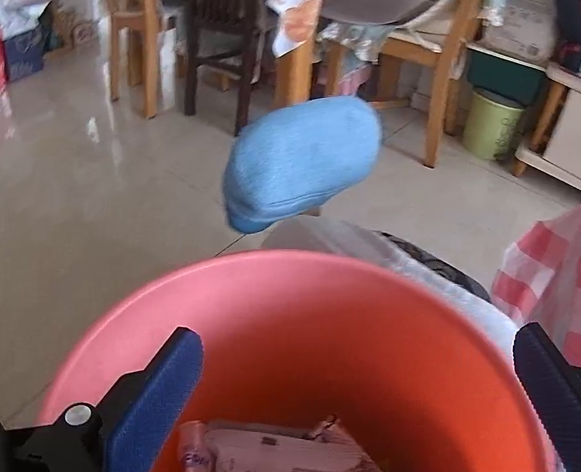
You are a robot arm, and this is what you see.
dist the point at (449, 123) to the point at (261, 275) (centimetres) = 153
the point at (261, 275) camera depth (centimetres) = 20
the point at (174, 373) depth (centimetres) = 10
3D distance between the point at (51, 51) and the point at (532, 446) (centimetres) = 327
